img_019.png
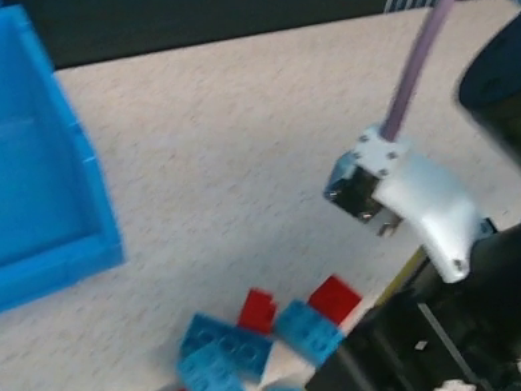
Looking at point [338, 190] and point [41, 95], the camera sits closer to point [338, 190].
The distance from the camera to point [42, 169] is 48.2 centimetres.
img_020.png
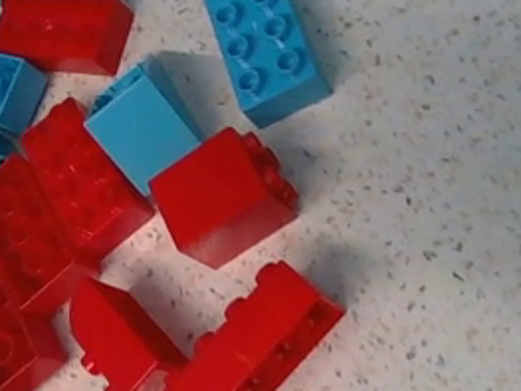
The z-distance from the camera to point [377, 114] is 29.6 centimetres.
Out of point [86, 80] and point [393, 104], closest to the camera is point [393, 104].
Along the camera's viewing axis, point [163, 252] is 31.2 centimetres out.
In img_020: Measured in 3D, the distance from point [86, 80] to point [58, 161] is 5.2 centimetres.
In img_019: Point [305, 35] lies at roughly 68.7 centimetres from the camera.
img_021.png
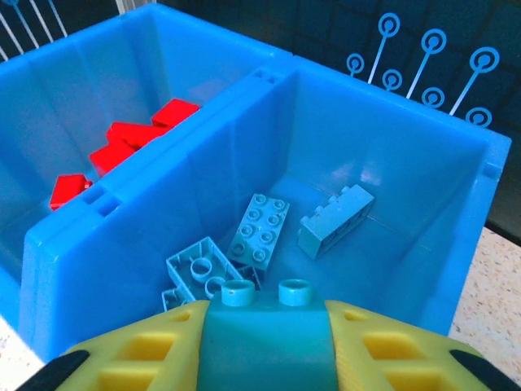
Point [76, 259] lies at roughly 13.9 centimetres from the camera.
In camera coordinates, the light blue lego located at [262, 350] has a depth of 7.5 centimetres.
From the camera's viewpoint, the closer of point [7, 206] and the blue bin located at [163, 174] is the blue bin located at [163, 174].
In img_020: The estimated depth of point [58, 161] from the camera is 32.1 centimetres.
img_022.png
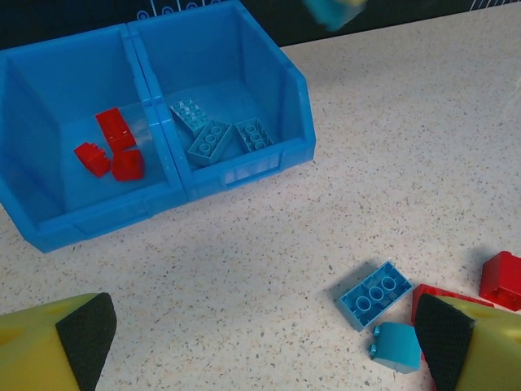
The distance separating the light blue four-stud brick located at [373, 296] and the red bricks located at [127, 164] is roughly 30.8 centimetres.
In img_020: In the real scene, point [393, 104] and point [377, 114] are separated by 0.7 centimetres, point to point.
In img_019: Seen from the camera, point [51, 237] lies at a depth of 43.5 centimetres.
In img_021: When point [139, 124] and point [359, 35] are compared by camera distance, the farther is point [139, 124].
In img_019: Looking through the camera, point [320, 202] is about 50.5 centimetres away.
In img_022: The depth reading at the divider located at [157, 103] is 30.8 centimetres.
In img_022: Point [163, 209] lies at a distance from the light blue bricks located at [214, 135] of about 11.8 centimetres.
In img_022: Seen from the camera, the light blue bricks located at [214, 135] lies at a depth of 40.0 centimetres.
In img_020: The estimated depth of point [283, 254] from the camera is 29.2 centimetres.
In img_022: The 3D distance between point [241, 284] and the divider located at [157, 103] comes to 19.6 centimetres.
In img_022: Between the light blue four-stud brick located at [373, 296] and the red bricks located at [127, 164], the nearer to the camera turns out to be the light blue four-stud brick.
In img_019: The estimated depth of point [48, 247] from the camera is 42.9 centimetres.
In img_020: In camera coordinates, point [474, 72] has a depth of 28.7 centimetres.
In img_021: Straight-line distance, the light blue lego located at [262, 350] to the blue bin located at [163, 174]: 11.2 centimetres.
